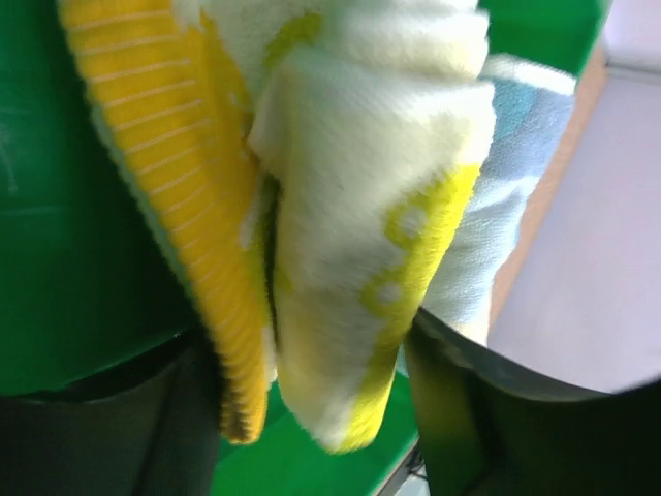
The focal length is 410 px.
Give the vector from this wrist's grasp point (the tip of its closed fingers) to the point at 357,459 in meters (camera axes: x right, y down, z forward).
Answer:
(0.017, 0.090, 0.060)

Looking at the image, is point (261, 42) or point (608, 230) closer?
point (261, 42)

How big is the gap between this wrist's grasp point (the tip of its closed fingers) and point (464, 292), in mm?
56

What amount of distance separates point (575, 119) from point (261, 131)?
754 millimetres

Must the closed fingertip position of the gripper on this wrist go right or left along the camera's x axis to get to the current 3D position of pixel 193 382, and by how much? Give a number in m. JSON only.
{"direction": "left", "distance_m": 0.032}

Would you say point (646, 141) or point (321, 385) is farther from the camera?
point (646, 141)

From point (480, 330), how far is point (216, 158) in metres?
0.137

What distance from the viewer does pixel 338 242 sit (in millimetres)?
91

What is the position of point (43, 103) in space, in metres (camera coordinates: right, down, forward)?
(-0.054, -0.027, 0.075)

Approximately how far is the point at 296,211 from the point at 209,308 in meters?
0.028

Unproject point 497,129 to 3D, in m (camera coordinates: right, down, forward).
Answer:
(0.054, -0.040, 0.132)

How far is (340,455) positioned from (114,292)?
0.152 m

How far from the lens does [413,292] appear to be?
0.103 m

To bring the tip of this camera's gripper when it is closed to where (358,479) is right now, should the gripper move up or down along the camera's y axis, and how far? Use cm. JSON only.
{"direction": "down", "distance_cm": 9.6}

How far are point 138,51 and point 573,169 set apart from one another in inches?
37.91

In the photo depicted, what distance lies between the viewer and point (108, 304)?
0.106 m

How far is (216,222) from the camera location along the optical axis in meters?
0.083

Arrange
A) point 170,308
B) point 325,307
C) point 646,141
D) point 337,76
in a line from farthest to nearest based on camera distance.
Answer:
point 646,141 → point 170,308 → point 325,307 → point 337,76

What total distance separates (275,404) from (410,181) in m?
0.161

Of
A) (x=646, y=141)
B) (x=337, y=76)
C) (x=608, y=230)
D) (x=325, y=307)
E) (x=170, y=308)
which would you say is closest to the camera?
(x=337, y=76)

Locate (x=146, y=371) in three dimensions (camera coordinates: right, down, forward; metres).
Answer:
(-0.037, 0.024, 0.081)

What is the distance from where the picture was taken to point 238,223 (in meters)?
0.089

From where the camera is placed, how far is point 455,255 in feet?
0.500

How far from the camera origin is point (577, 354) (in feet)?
3.019

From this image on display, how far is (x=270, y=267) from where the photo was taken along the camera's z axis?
4.12 inches

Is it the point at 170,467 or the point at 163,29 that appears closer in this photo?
the point at 163,29

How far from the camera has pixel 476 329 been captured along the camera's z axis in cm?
16.9
